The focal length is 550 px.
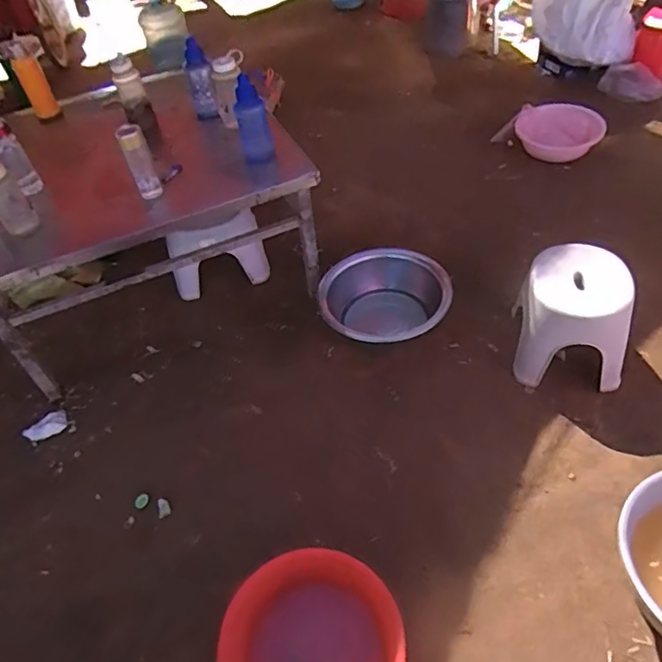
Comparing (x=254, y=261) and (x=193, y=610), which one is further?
(x=254, y=261)

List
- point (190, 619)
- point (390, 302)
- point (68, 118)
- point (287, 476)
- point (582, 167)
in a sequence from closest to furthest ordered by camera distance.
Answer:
point (190, 619), point (287, 476), point (390, 302), point (68, 118), point (582, 167)

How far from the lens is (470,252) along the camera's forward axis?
2.14 m

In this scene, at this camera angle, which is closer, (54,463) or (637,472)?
(637,472)

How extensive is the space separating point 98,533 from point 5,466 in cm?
42.6

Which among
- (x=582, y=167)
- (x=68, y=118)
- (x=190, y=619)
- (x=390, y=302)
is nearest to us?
(x=190, y=619)

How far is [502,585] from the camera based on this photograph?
1.27 meters

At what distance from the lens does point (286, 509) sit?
4.720 ft

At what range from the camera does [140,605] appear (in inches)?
53.25

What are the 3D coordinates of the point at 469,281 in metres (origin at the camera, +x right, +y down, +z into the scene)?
(0.506, -0.181, 1.993)

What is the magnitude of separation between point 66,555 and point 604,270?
1691 mm

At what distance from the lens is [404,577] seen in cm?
132.2

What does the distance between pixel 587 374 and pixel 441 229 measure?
866 mm

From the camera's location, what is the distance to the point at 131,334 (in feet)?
5.93

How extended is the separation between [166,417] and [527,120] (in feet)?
7.05

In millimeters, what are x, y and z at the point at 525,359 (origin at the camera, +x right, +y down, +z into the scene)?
(570, 85, 1599)

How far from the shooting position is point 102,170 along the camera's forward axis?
1.79m

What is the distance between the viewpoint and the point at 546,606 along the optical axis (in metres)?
1.24

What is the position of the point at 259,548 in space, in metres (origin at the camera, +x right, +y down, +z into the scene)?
(-0.180, 0.549, 1.376)

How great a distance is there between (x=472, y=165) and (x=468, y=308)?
98.1cm

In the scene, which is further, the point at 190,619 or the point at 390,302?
the point at 390,302

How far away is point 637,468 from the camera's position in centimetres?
142.6

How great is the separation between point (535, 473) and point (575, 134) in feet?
5.84
